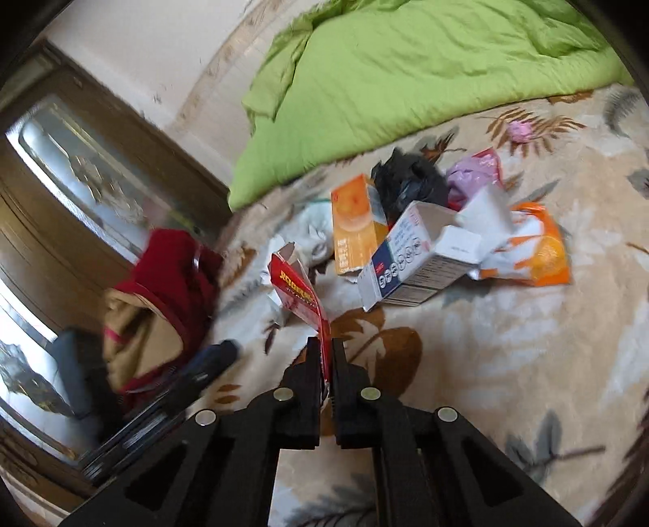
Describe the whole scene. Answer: A black gripper reaches over a floral-patterned sheet, with a red packet at its fingertips. Small boxes, wrappers and crumpled plastic are piled together beyond it, near a bright green blanket. On the left are a red and tan fabric item and brown wooden panels with shiny, decorated glass or mirror.
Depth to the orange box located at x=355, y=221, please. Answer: It's roughly 22.8 centimeters from the lens.
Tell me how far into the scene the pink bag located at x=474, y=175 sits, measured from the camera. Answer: Somewhere near 16.8 centimeters.
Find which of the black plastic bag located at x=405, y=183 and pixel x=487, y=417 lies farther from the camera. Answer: Looks like the black plastic bag located at x=405, y=183.
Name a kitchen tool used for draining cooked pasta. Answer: A colander
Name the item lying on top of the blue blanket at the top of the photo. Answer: The blanket is green, not blue, and nothing lies on it.
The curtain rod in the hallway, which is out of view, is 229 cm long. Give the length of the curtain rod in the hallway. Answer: 229 cm
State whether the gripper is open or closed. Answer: Closed, or nearly so
